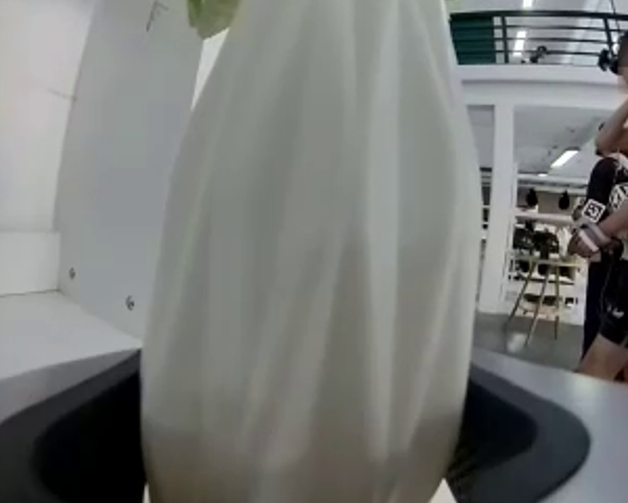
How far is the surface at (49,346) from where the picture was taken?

Approx. 24.6 centimetres

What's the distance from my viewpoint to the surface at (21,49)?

Approx. 25.6 centimetres

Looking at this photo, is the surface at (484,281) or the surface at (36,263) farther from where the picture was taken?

The surface at (484,281)

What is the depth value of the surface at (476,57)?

Approx. 335.2 centimetres

